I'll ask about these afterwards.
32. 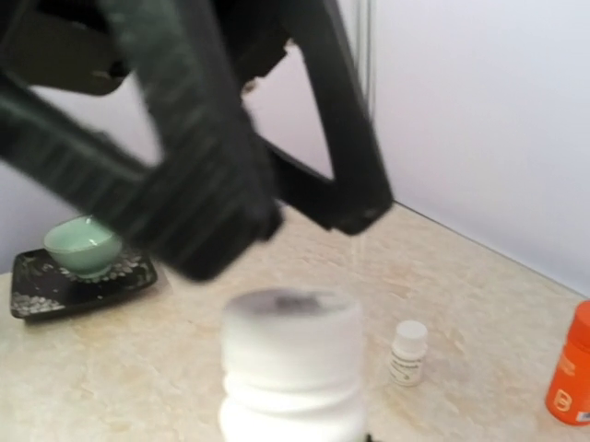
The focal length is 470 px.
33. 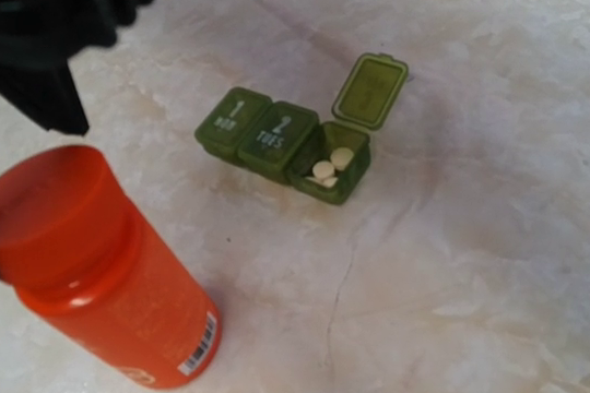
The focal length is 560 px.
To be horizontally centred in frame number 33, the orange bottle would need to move right.
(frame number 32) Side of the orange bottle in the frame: right.
